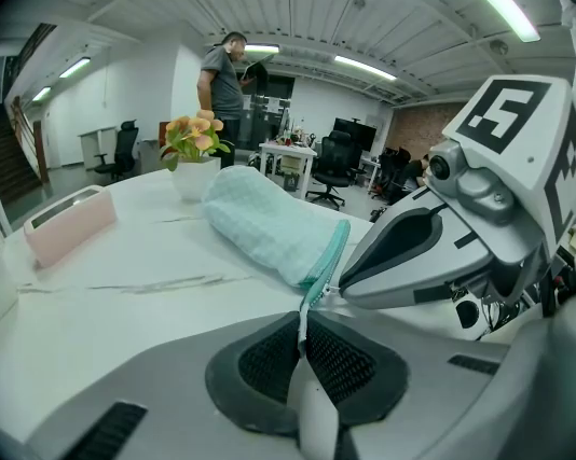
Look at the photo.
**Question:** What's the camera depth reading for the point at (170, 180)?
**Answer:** around 0.35 meters

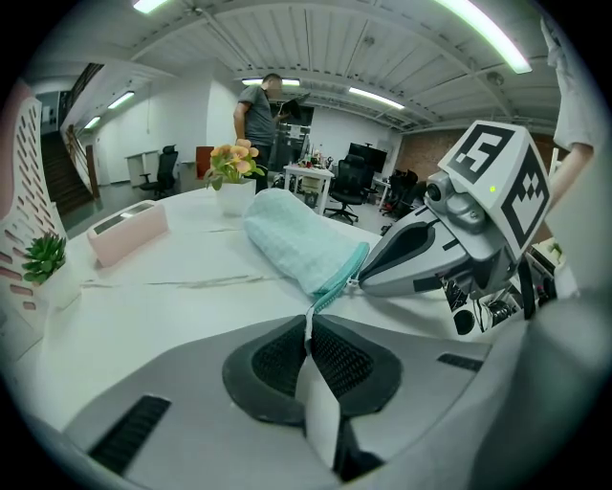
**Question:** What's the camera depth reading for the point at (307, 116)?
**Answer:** around 3.62 meters

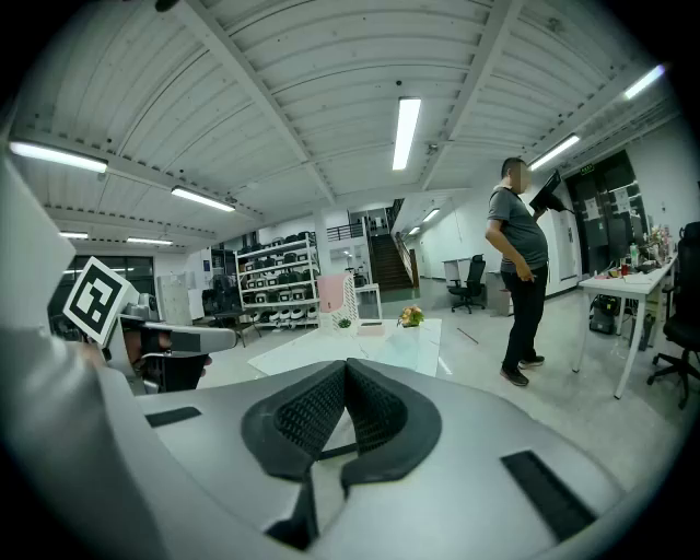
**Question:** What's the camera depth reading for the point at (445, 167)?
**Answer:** around 2.60 meters

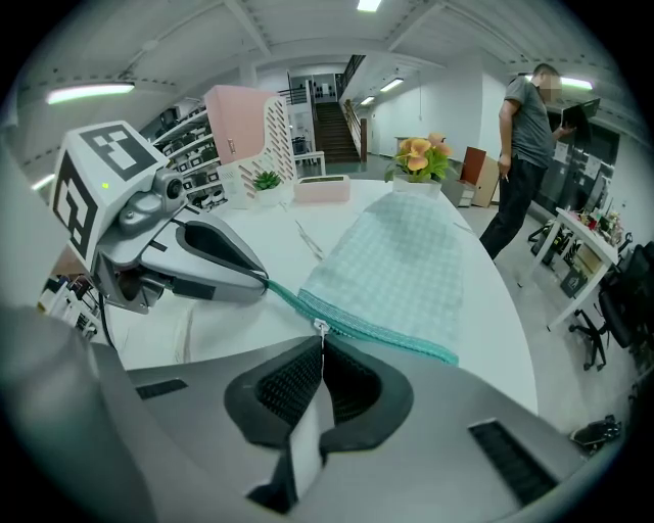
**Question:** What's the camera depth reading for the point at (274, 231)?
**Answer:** around 0.27 meters

